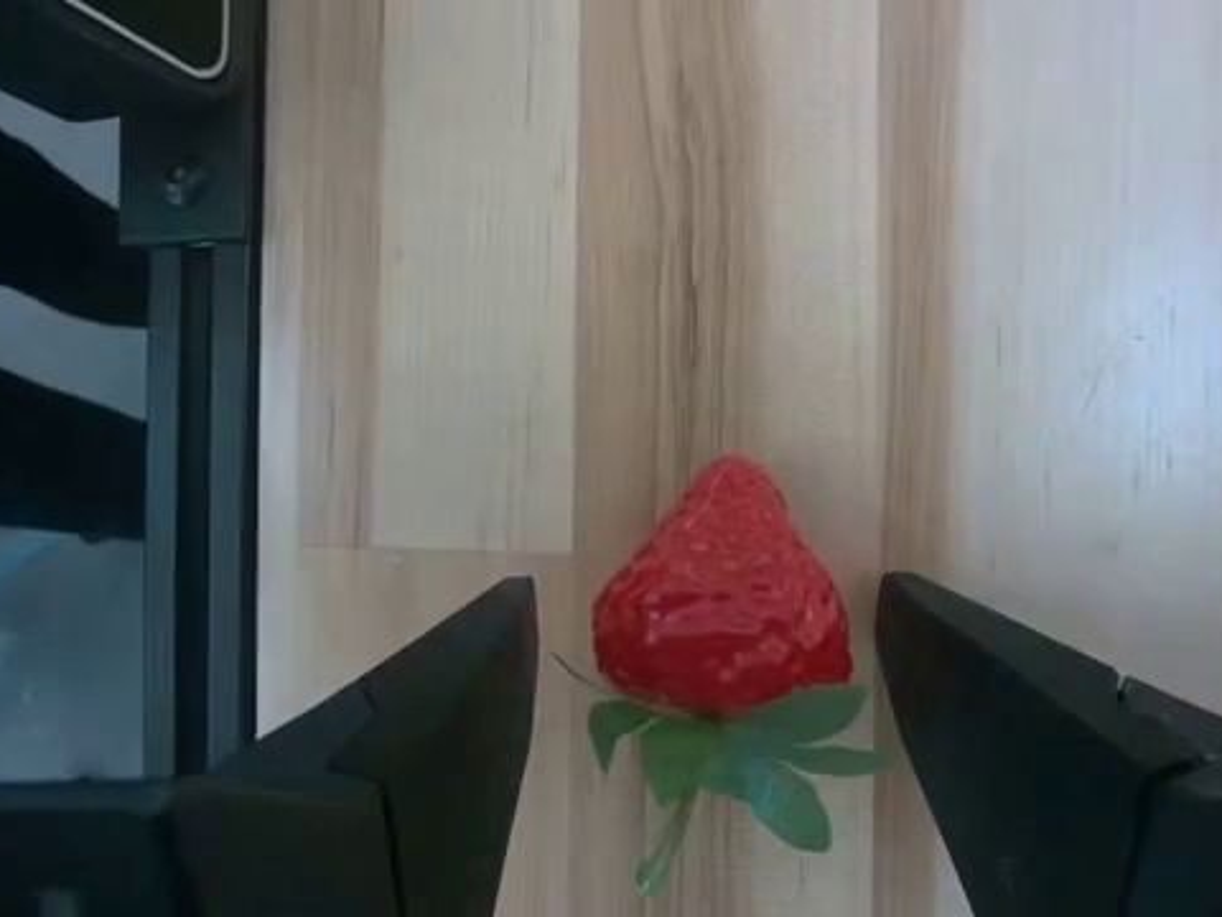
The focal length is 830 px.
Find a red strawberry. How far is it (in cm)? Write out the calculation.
Position in the image: (721, 625)
Endpoints: (605, 674), (810, 554)
Span in pixels = √((810 − 605)² + (674 − 554)²) = 238 px
Actual span ≈ 2.7 cm
Depth = focal length × actual span ÷ span in pixels = 830 × 2.7 ÷ 238 = 9.4 cm
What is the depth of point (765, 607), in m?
0.090
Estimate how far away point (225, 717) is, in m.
0.135
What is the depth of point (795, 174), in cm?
11.7
